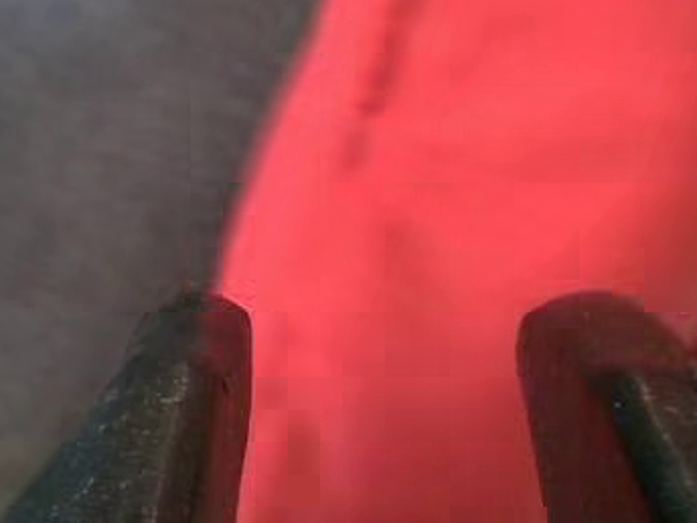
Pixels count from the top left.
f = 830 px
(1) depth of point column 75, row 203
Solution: 449 mm
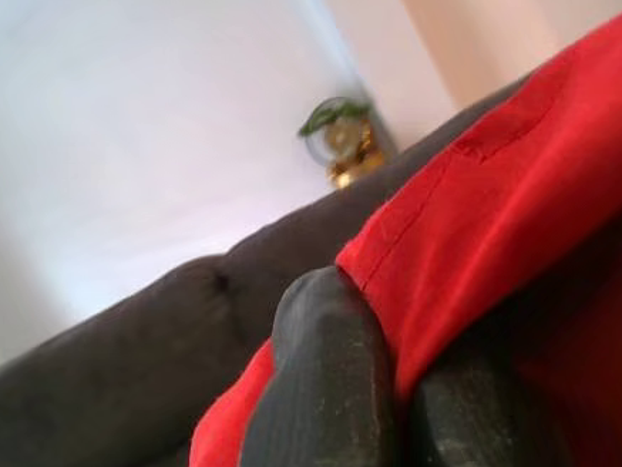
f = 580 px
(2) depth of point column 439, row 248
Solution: 69 mm
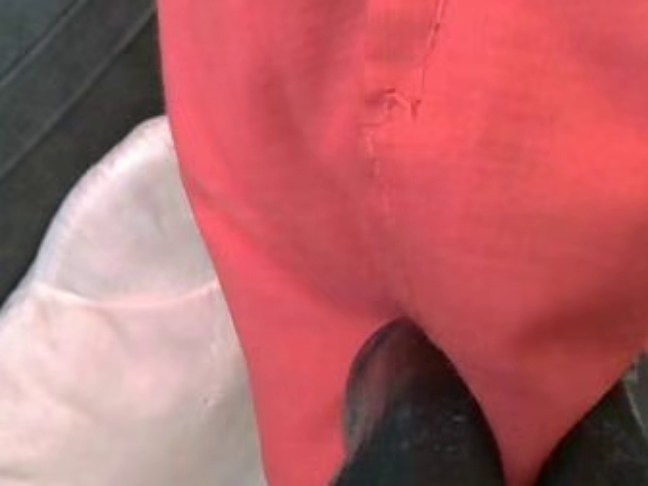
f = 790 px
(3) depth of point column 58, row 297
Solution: 440 mm
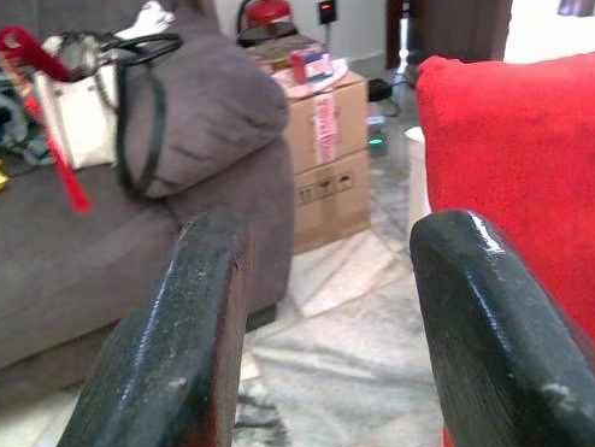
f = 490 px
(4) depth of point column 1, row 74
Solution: 809 mm
